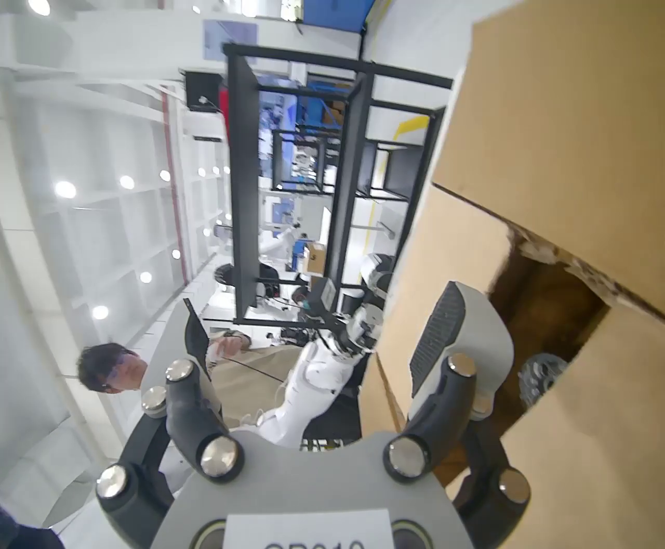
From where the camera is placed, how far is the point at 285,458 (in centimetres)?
6.4

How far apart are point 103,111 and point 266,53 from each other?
4.691 meters

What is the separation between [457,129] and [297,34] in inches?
123.24

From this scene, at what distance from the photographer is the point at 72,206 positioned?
3167 millimetres

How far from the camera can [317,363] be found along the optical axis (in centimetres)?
50.4

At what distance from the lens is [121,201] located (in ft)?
13.015

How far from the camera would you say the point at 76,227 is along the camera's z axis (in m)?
3.258

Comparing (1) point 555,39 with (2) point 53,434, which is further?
(2) point 53,434

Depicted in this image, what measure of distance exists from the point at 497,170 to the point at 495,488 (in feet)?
0.507

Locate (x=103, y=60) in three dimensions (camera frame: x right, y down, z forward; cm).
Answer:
(-252.8, -239.1, 258.4)

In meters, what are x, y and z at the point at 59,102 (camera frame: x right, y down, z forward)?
(-3.302, -2.089, 2.800)

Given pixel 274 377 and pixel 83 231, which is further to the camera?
pixel 83 231

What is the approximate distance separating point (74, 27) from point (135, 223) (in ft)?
9.065

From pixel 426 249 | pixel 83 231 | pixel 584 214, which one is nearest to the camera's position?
pixel 584 214

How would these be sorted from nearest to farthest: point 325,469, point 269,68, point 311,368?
1. point 325,469
2. point 311,368
3. point 269,68

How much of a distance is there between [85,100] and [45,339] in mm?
3145

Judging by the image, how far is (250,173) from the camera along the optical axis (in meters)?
0.801

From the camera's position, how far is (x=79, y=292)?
3330 mm

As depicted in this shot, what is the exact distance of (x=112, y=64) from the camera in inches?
102.69

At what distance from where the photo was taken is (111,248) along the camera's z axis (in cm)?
385.8

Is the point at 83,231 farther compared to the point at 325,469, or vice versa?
the point at 83,231

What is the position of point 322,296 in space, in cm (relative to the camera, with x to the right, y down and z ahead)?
(-0.6, 4.5, 41.9)

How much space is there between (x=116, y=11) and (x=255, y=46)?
3604mm
